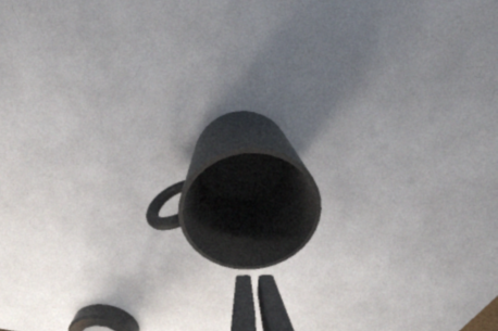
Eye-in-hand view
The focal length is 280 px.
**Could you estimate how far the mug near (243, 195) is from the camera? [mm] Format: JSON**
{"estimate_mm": 278}

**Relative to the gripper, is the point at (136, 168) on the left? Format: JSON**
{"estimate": true}

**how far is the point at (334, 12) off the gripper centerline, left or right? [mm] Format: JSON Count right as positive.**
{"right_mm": 69}

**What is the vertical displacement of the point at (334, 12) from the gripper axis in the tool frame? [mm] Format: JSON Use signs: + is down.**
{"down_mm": -109}

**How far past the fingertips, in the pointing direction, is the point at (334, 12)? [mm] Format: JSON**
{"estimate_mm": 164}

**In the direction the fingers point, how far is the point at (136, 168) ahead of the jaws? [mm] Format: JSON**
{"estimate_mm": 168}

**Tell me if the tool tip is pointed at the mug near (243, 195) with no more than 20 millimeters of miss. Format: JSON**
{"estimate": false}

